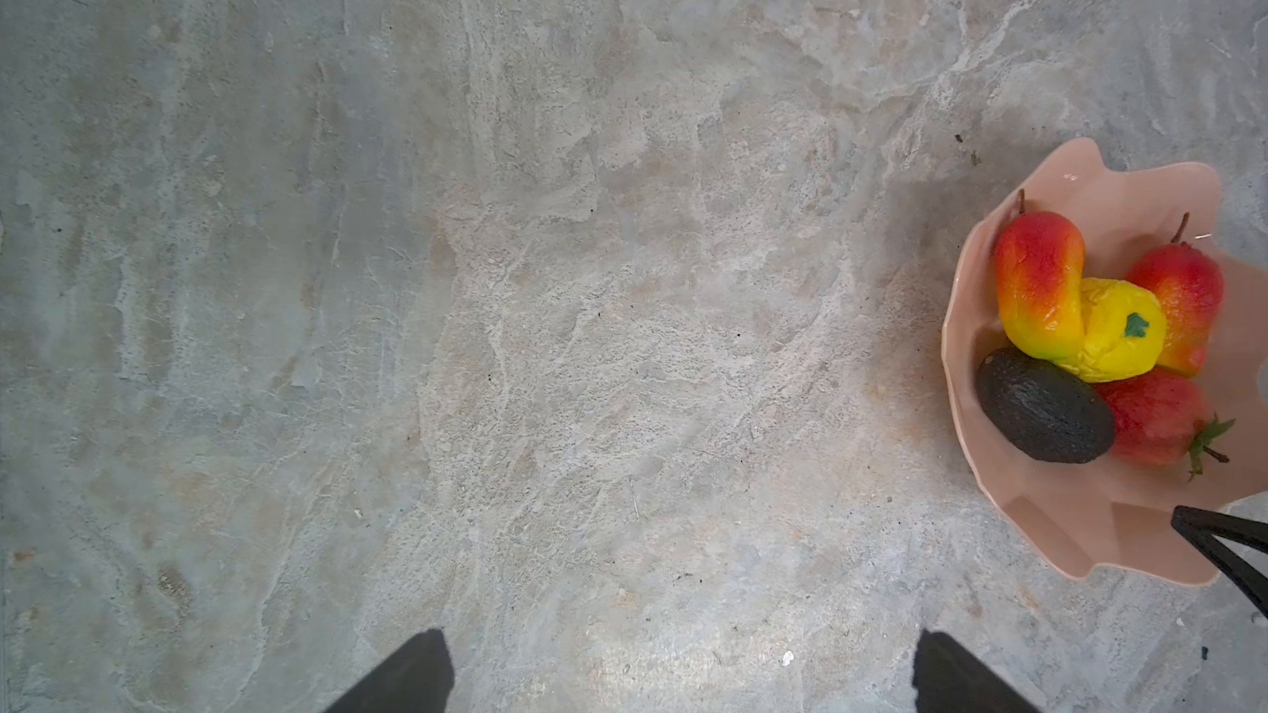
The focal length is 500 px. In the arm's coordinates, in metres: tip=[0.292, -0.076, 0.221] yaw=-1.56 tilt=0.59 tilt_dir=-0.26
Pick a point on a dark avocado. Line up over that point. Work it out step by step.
Dark avocado: at (1048, 410)
Where the gripper would land: (619, 491)
Offset right in the image ~ 0.269 m
Offset up in the image ~ 0.044 m
Image right, in the arm's axes = (cos(yaw), sin(yaw)) = (cos(-1.56), sin(-1.56)) = (0.011, -1.000)
Image up, in the arm's axes = (-sin(yaw), cos(yaw)) = (1.000, 0.011)
Move = offset right * image right + offset up * image up = 0.269 * (0.011, -1.000) + 0.044 * (1.000, 0.011) = (0.047, -0.269) m
Target = tip + move = (0.292, -0.076) + (0.047, -0.269) = (0.339, -0.345) m
Length of the move = sqrt(0.047**2 + (-0.269)**2) = 0.273 m
Lined up to begin with (within 0.02 m)? 0.273 >= 0.02, so no
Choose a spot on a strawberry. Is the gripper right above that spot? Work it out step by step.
Strawberry: at (1161, 408)
Where the gripper would land: (619, 491)
Offset right in the image ~ 0.360 m
Offset up in the image ~ 0.046 m
Image right, in the arm's axes = (cos(yaw), sin(yaw)) = (cos(-1.56), sin(-1.56)) = (0.011, -1.000)
Image up, in the arm's axes = (-sin(yaw), cos(yaw)) = (1.000, 0.011)
Move = offset right * image right + offset up * image up = 0.360 * (0.011, -1.000) + 0.046 * (1.000, 0.011) = (0.050, -0.359) m
Target = tip + move = (0.292, -0.076) + (0.050, -0.359) = (0.342, -0.435) m
Length of the move = sqrt(0.050**2 + (-0.359)**2) = 0.362 m
Lined up (within 0.02 m)? 0.362 >= 0.02, so no
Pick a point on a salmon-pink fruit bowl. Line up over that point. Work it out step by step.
Salmon-pink fruit bowl: at (1092, 513)
Where the gripper would land: (619, 491)
Offset right in the image ~ 0.310 m
Offset up in the image ~ -0.019 m
Image right, in the arm's axes = (cos(yaw), sin(yaw)) = (cos(-1.56), sin(-1.56)) = (0.011, -1.000)
Image up, in the arm's axes = (-sin(yaw), cos(yaw)) = (1.000, 0.011)
Move = offset right * image right + offset up * image up = 0.310 * (0.011, -1.000) + (-0.019) * (1.000, 0.011) = (-0.016, -0.310) m
Target = tip + move = (0.292, -0.076) + (-0.016, -0.310) = (0.276, -0.386) m
Length of the move = sqrt((-0.016)**2 + (-0.310)**2) = 0.310 m
Lined up to begin with (within 0.02 m)? 0.310 >= 0.02, so no
